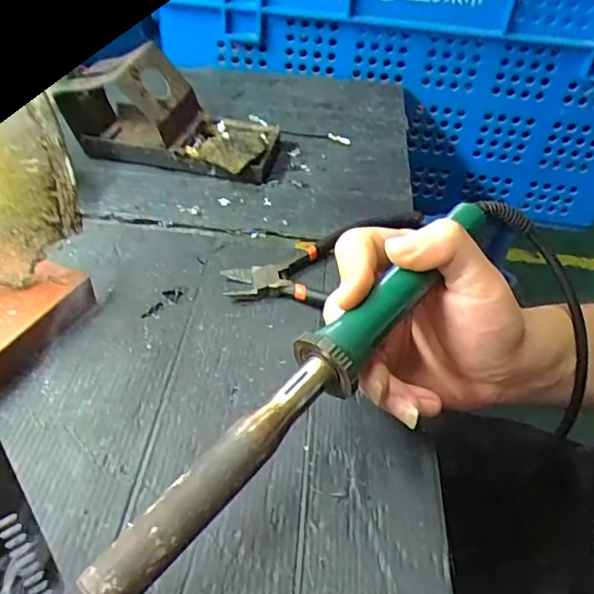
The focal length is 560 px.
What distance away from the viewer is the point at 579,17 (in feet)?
1.692

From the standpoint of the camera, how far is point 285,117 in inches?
22.12

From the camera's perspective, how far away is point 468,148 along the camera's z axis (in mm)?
632

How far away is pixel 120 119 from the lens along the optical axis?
548mm

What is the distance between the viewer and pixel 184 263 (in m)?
0.392

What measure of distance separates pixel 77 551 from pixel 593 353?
0.281 metres

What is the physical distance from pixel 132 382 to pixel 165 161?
0.235 metres

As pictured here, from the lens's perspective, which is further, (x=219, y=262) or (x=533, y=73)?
(x=533, y=73)

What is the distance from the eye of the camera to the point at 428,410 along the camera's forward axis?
10.90 inches

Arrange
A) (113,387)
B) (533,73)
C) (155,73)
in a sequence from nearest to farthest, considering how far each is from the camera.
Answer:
1. (113,387)
2. (155,73)
3. (533,73)

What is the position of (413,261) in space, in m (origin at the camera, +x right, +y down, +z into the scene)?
(0.053, -0.016, 0.258)

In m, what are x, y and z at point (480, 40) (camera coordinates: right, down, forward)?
(0.177, -0.247, 0.544)

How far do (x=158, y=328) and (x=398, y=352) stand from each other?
146mm

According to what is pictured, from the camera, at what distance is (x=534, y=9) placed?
51.8 centimetres

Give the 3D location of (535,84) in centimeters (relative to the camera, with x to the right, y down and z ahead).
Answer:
(24.0, -21.4, 56.8)

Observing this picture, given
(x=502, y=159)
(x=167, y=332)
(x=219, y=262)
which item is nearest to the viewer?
(x=167, y=332)

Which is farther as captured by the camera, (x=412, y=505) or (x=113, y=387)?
(x=113, y=387)

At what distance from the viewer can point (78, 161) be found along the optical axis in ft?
1.603

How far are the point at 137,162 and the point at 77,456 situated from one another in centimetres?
28.7

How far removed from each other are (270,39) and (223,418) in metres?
0.451

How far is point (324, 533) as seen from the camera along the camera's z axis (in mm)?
256

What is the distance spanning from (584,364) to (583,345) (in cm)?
1.1

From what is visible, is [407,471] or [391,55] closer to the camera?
[407,471]
